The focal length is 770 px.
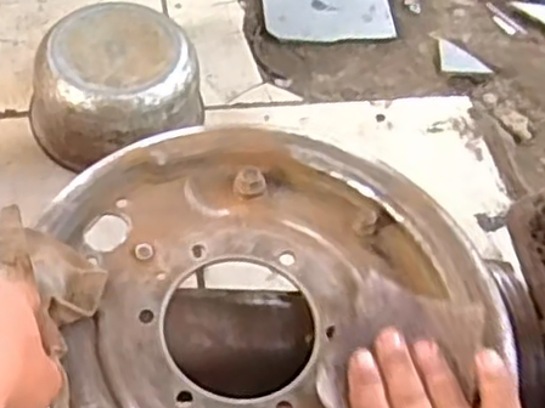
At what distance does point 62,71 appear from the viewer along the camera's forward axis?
0.893 meters

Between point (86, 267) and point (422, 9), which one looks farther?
point (422, 9)

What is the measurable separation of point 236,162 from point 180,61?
411mm

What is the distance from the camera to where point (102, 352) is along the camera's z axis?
0.473 m

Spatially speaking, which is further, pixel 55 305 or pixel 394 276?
pixel 394 276

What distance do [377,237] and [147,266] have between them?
15.0 centimetres

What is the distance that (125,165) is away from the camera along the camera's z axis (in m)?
0.535

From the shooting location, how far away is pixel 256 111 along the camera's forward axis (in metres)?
1.059

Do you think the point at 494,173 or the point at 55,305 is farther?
the point at 494,173

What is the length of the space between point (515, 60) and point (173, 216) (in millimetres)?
785

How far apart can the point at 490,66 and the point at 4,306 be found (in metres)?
0.917

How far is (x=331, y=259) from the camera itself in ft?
1.687

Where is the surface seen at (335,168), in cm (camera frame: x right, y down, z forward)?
(4.0, -2.5, 54.3)

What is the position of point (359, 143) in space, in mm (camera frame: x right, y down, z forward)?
(109, -80, 1053)

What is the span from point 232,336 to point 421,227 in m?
0.138

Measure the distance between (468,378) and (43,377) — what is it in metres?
0.236

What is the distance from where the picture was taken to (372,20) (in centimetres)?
118.0

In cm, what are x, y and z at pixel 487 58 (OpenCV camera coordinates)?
(29.6, -20.9, 116.7)

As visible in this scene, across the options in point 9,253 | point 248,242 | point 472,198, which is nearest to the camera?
point 9,253

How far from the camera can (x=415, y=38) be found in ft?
3.862

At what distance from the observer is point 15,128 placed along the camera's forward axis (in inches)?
38.76

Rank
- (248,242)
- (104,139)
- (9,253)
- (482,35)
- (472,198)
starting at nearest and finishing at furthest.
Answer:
(9,253)
(248,242)
(104,139)
(472,198)
(482,35)

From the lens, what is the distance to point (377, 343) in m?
0.476
